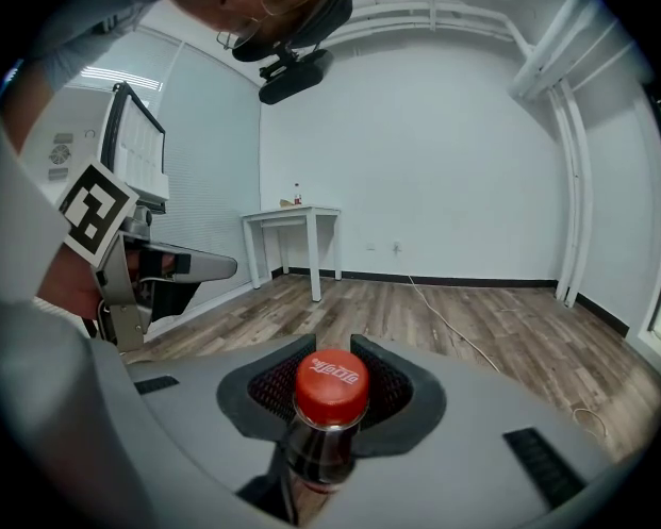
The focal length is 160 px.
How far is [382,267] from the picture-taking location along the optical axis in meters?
1.590

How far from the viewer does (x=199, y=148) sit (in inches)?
35.67

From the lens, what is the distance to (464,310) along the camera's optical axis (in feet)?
3.131

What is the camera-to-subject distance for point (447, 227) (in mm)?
1240

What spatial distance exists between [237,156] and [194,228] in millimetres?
817

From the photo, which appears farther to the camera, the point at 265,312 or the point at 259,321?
the point at 265,312

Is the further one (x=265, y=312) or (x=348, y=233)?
(x=348, y=233)

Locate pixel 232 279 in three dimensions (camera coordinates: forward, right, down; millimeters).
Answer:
(1413, -937, 151)

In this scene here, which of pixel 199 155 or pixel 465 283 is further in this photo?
pixel 465 283

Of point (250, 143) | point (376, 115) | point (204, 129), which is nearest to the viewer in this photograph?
point (204, 129)

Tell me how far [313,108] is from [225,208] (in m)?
1.460

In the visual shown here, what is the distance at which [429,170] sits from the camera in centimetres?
116.0

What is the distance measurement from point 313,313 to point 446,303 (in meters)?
1.022

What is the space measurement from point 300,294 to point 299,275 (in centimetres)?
55.9

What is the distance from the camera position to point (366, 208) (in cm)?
148.2

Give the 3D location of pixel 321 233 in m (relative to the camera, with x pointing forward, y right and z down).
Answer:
(1.737, -0.094, -0.339)

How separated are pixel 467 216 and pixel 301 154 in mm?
1795

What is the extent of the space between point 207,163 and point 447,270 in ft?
7.739

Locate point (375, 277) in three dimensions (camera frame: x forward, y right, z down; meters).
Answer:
(1.643, 0.466, 0.135)

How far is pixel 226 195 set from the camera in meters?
1.244

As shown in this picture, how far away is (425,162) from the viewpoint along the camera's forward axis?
1151mm

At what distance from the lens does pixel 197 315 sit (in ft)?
3.435

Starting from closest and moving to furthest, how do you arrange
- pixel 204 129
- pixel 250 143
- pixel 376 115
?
pixel 204 129 → pixel 376 115 → pixel 250 143
